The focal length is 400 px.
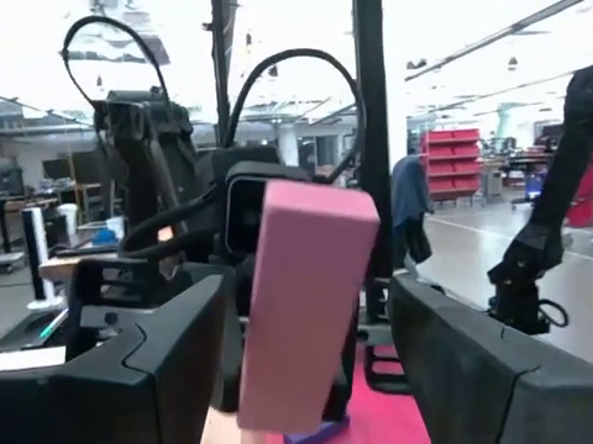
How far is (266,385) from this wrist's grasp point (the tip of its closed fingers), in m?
0.029

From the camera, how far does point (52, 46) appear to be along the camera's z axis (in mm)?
4244

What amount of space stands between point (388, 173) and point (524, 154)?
5.566 meters

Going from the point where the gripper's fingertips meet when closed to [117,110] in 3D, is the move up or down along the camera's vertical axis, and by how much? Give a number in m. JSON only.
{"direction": "up", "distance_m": 0.130}

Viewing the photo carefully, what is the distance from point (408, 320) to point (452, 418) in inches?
0.91

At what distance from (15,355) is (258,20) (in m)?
4.319

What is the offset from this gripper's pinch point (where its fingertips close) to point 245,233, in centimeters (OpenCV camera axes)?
(-3.2, -1.4, 10.1)

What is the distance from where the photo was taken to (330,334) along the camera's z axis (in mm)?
105

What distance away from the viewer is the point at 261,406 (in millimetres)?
114

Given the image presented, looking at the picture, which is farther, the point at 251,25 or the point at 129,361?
the point at 251,25

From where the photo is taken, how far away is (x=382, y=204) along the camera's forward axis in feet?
1.922

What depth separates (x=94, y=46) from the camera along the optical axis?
4300 mm

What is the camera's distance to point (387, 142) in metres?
0.573

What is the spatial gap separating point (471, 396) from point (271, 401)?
0.060 meters

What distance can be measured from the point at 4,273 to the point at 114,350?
19.079ft

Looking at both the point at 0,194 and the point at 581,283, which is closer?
the point at 581,283

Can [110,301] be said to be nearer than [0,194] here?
Yes

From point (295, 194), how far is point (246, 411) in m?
0.065

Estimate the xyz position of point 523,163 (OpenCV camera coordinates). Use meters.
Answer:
(2.933, -0.761, 5.325)

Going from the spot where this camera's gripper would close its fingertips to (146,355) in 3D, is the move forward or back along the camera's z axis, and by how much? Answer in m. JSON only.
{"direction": "back", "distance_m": 0.048}

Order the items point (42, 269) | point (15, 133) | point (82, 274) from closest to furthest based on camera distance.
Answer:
point (82, 274), point (42, 269), point (15, 133)

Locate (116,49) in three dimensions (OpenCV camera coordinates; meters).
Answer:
(-2.006, -1.922, 4.349)

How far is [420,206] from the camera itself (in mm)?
2469

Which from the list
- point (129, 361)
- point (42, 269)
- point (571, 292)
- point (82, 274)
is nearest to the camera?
point (129, 361)

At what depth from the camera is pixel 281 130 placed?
4360 millimetres

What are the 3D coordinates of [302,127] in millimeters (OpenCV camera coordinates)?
(54, -1029, 4384)

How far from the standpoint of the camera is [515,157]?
5313 millimetres
